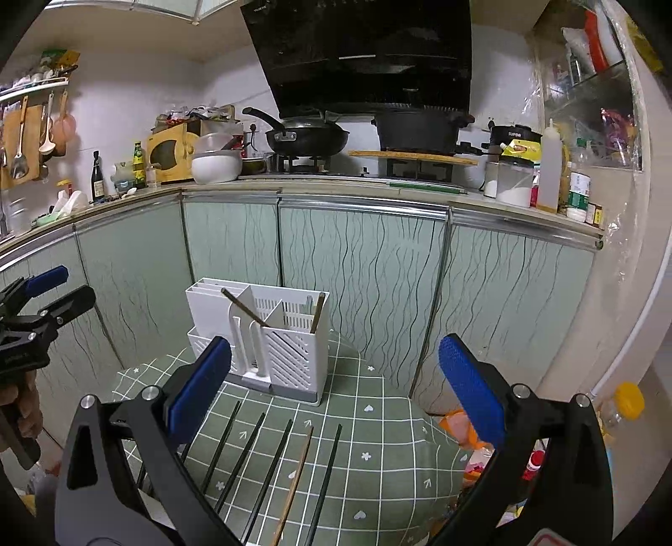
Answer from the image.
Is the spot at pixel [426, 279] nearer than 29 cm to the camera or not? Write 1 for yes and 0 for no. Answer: 0
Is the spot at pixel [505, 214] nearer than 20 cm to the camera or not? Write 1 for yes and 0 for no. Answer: 0
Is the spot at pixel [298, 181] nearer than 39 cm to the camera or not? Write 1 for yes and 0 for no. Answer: 0
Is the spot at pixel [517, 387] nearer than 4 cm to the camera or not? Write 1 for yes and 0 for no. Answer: 0
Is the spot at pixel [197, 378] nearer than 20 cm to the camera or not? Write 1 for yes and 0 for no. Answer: 1
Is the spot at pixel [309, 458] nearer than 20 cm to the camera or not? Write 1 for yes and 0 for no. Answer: 0
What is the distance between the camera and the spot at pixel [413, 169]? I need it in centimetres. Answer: Roughly 82.9 cm
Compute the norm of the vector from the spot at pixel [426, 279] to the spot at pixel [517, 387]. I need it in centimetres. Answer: Roughly 57.1 cm
